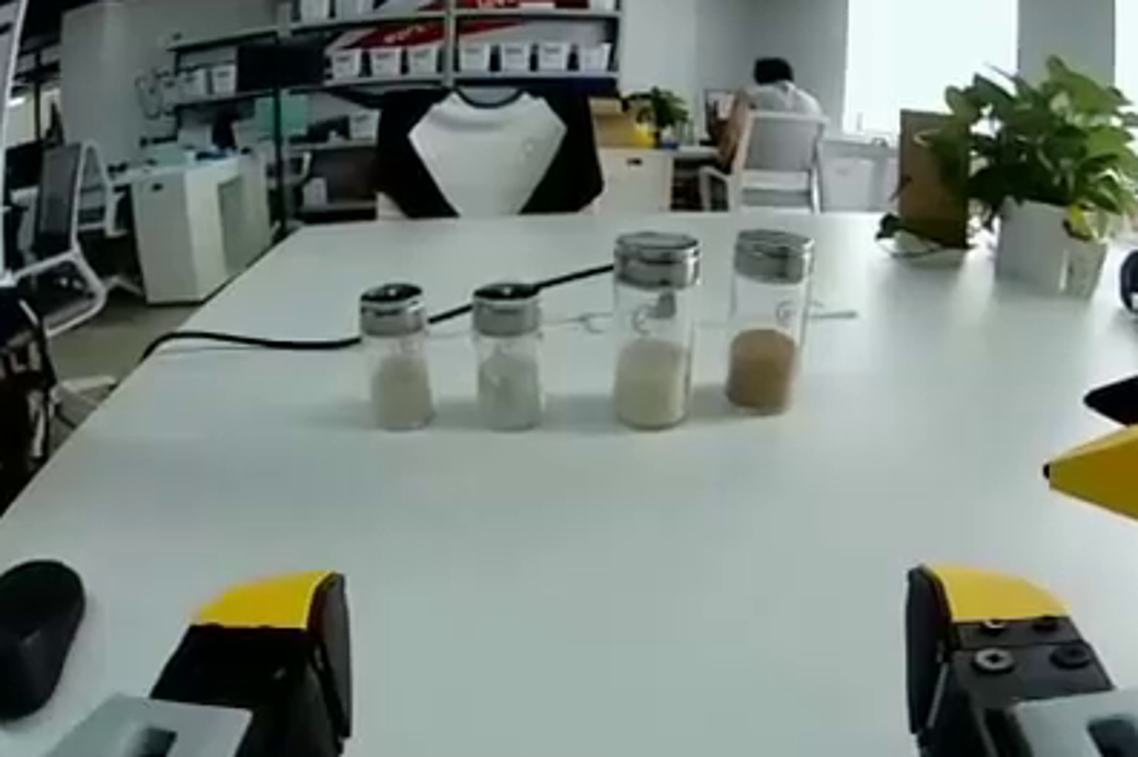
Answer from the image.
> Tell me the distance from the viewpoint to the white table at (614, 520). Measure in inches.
12.3
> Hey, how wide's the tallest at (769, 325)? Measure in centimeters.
5.3
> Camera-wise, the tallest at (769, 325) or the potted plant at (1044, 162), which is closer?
tallest
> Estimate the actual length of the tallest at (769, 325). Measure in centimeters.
13.4
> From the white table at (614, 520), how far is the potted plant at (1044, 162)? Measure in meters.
0.833
